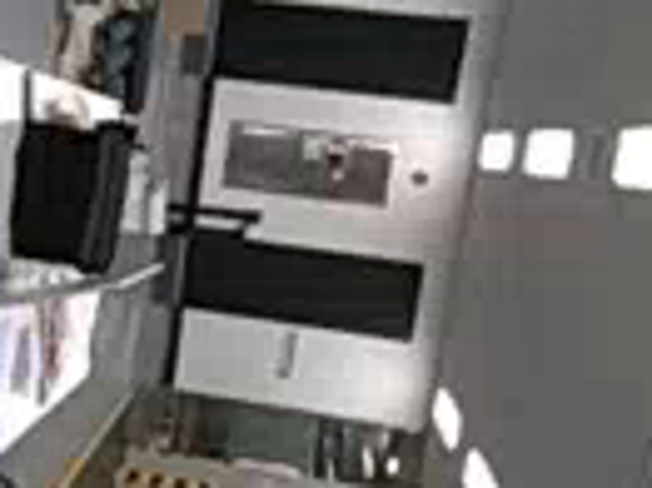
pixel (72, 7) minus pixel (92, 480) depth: -2.64 meters
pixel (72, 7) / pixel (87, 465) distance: 3.63 meters
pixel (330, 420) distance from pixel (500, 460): 3.10 meters
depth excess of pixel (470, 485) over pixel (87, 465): 1.10 meters
